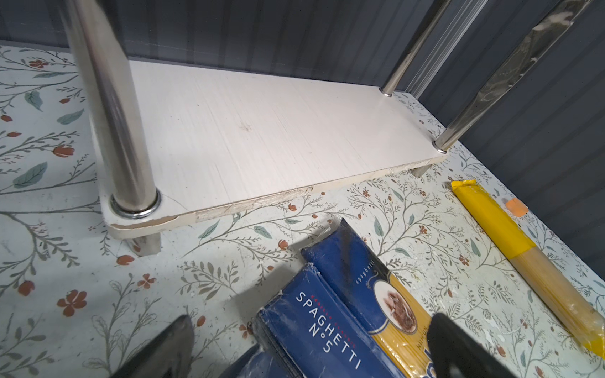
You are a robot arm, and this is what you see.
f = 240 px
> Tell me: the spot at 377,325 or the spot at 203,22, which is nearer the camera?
the spot at 377,325
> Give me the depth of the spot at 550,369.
29.4 cm
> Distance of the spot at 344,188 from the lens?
37.1 cm
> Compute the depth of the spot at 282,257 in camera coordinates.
26.3 cm
